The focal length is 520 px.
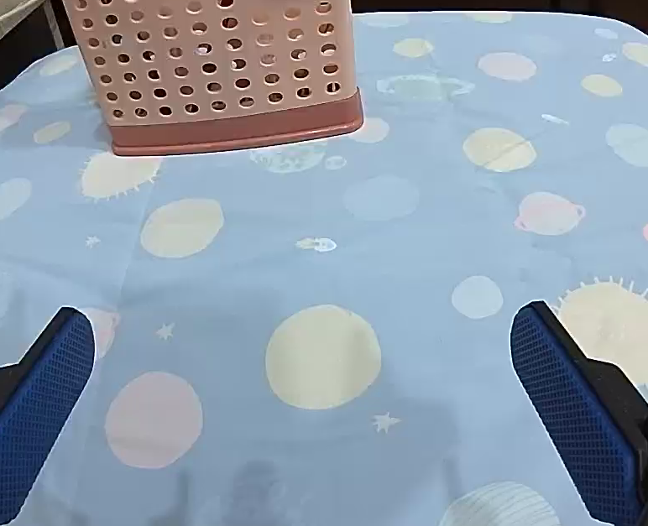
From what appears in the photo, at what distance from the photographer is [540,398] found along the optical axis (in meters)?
0.102

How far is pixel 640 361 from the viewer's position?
0.209 meters

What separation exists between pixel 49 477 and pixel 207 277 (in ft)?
0.437

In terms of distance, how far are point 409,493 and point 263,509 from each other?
2.24 inches

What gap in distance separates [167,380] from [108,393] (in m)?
0.030

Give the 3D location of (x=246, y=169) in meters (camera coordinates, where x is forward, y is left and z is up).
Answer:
(0.327, 0.050, 0.059)

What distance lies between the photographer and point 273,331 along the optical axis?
9.70 inches

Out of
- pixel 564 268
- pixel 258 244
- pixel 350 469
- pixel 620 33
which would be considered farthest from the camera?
pixel 620 33

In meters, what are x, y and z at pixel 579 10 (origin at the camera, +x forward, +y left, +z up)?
(0.658, -0.400, 0.367)

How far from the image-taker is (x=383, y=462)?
201 millimetres

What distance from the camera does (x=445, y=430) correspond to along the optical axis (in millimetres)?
207

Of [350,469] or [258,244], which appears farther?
[258,244]

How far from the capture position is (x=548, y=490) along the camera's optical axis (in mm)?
182

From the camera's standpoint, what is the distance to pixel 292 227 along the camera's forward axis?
0.949ft

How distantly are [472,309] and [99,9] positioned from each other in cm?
27.4

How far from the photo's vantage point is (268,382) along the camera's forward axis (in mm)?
230

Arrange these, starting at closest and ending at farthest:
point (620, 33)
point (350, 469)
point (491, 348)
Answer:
point (350, 469) < point (491, 348) < point (620, 33)

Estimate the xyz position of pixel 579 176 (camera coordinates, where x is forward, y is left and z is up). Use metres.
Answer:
(0.290, -0.158, 0.047)

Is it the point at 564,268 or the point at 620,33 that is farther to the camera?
the point at 620,33

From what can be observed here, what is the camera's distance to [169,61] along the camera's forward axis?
0.972 feet

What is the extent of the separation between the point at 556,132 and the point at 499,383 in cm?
19.1

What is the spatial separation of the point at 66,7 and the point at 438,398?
1.009 ft

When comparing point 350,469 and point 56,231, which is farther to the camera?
point 56,231
